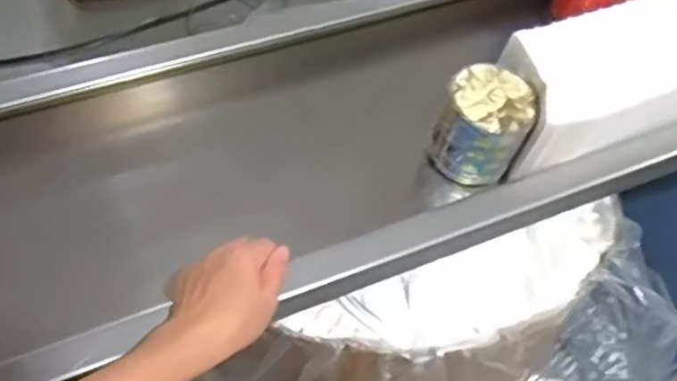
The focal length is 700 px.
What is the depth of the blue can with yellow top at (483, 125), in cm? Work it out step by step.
Edge pixels: (504, 67), (464, 186)
Real size ≈ 12.2 cm
Size in pixels = √((504 − 464)² + (186 − 67)²) = 126 px
Distance from the camera = focal length × real size / size in pixels = 700 × 12.2 / 126 = 67.8 cm
